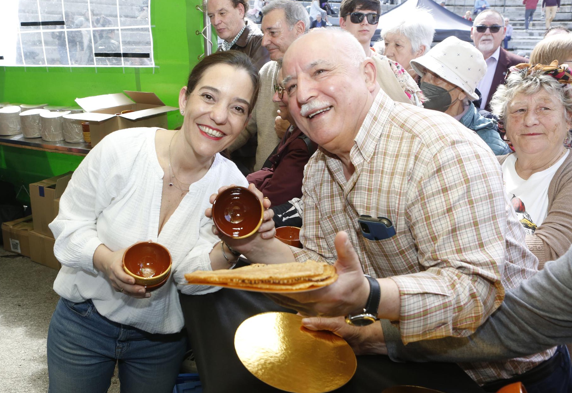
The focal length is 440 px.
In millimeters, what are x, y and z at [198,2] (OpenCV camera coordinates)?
(-753, -1670, 3812)

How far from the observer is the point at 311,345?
117 centimetres

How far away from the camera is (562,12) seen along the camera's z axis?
715 inches

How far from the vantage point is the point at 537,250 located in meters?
1.85

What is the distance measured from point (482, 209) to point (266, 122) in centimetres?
236

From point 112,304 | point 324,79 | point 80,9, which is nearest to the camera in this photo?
point 324,79

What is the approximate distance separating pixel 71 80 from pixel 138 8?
125 cm

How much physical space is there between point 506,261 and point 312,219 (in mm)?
635

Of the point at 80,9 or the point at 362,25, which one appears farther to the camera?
the point at 80,9

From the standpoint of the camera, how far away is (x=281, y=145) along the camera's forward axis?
269 cm

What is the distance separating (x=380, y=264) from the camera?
1.36 meters

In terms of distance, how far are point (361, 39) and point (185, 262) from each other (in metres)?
2.68

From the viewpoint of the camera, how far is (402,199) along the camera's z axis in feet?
3.78

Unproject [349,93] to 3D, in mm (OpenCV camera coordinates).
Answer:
(186, -300, 1283)

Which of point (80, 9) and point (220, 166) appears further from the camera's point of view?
point (80, 9)

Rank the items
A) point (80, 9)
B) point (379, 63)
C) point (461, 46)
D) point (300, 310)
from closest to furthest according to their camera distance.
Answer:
point (300, 310), point (379, 63), point (461, 46), point (80, 9)

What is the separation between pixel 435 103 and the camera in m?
3.02

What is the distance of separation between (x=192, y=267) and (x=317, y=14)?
13364 millimetres

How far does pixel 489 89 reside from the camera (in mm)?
4177

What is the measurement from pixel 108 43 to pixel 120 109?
0.83 m

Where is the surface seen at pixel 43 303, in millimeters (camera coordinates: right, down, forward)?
(-1916, 844, 3473)

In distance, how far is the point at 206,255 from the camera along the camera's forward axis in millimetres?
1525
